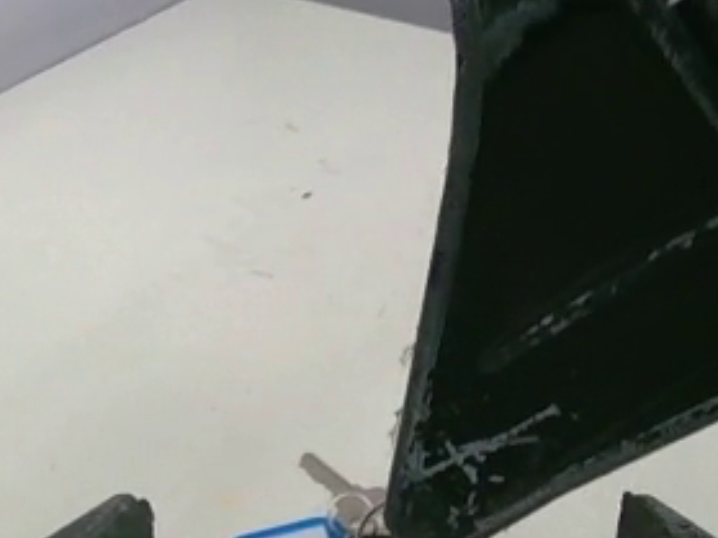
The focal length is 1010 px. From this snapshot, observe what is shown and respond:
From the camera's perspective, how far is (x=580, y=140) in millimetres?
138

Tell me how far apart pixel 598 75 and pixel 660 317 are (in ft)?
0.112

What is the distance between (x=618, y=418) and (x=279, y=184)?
447 millimetres

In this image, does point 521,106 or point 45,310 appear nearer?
point 521,106

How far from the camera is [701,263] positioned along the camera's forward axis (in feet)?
0.445

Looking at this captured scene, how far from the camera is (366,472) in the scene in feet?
1.304

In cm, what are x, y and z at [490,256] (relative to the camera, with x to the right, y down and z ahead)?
(1.9, -0.2, 14.6)

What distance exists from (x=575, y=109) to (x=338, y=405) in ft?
1.007

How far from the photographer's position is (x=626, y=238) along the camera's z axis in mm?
139

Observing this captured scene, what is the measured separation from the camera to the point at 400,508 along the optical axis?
160mm

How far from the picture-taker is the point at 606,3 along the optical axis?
0.131m

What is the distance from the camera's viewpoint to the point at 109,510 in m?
0.132

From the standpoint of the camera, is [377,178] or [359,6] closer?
[377,178]

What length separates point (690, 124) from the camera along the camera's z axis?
0.432 ft

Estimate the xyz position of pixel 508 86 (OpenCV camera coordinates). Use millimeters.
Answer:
(20, -24, 138)

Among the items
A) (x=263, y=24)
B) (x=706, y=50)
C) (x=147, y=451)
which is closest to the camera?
(x=706, y=50)

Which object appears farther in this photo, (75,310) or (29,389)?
(75,310)

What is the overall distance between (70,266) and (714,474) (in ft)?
1.084

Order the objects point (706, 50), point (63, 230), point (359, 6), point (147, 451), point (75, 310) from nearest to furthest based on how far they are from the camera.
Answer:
point (706, 50) < point (147, 451) < point (75, 310) < point (63, 230) < point (359, 6)

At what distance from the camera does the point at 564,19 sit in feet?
0.437

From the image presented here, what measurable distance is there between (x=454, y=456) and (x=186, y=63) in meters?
0.600

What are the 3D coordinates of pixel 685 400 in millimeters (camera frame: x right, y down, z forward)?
(47, 19, 141)

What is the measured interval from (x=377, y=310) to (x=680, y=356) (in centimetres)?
34.3
